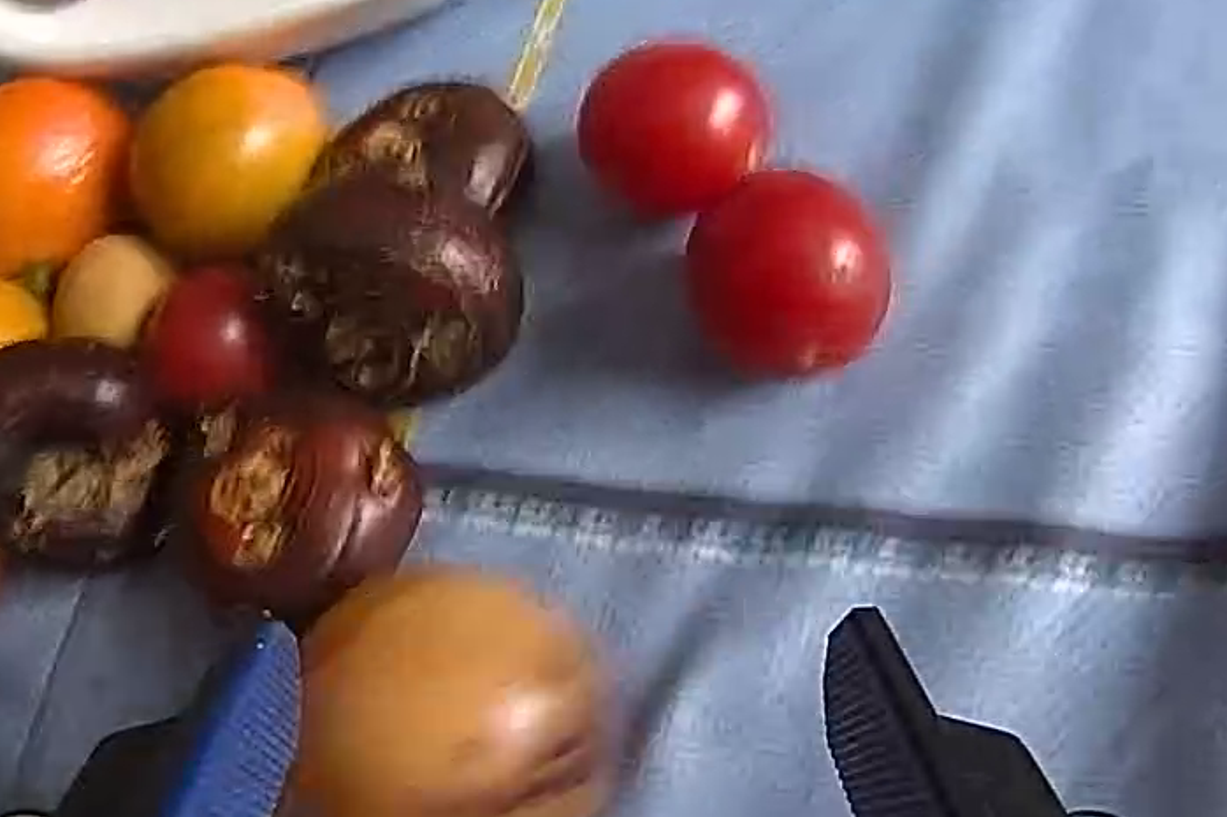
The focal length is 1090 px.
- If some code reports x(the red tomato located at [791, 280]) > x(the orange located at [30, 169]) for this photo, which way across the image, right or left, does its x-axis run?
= right
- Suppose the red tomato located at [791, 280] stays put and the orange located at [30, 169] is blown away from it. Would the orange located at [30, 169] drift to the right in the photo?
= no
